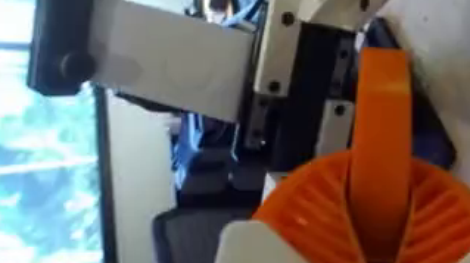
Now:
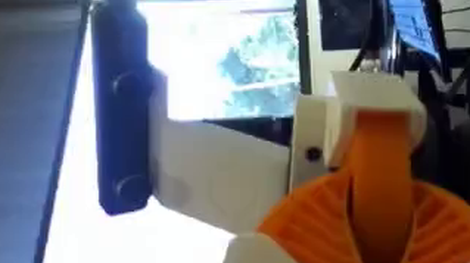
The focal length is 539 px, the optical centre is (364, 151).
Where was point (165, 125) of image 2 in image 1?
out of view
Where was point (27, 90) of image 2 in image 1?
out of view
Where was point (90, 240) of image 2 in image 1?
out of view
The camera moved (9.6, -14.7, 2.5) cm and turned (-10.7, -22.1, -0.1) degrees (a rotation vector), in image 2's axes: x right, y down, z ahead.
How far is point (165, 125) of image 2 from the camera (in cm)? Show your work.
Same point in image 1: out of view, so can't triangulate
Estimated depth ≈ 31.8 cm
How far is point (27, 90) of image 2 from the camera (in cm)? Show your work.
Same point in image 1: out of view, so can't triangulate
Estimated depth ≈ 184.5 cm
